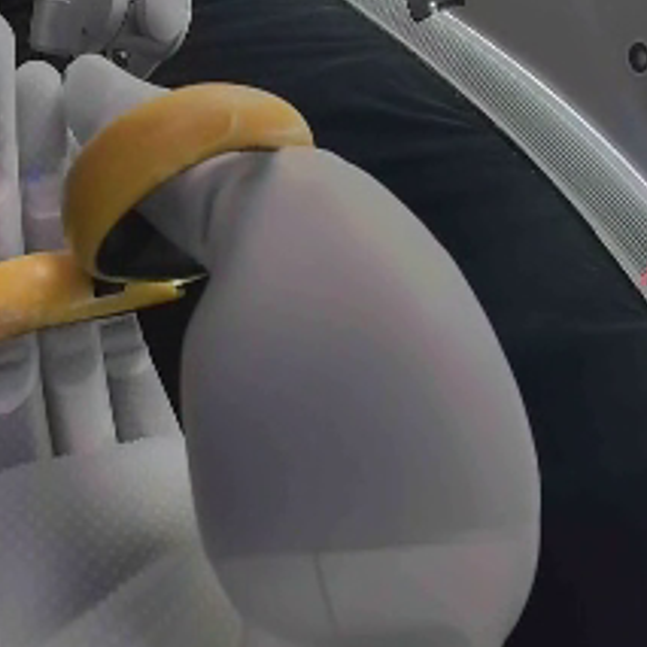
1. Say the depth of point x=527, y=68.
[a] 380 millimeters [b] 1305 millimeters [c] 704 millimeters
b
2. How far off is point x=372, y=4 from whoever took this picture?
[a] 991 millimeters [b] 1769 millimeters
b
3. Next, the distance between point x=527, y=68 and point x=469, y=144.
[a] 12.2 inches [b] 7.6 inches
a
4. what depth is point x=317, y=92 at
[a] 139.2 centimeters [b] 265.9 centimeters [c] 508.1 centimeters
a
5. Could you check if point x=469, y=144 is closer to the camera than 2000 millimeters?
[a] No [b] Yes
b
